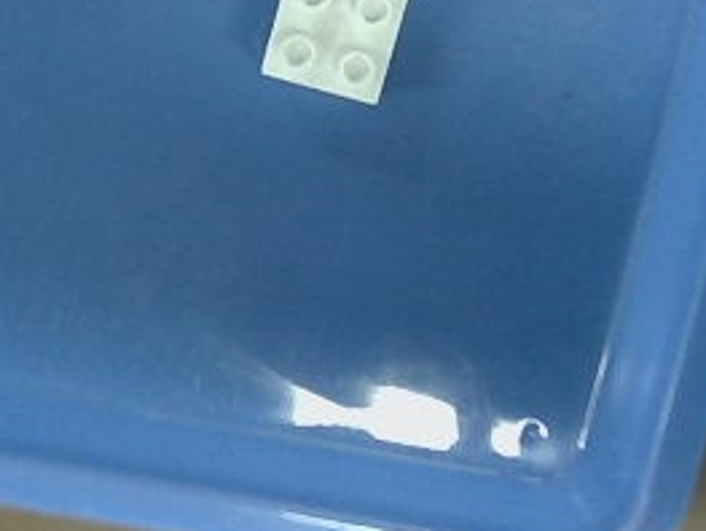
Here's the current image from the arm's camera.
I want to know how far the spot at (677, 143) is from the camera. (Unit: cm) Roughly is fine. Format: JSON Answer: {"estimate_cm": 35}
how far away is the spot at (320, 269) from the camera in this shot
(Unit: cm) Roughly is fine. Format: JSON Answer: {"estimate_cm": 36}
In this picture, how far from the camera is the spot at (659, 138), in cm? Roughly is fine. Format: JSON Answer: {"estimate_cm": 35}
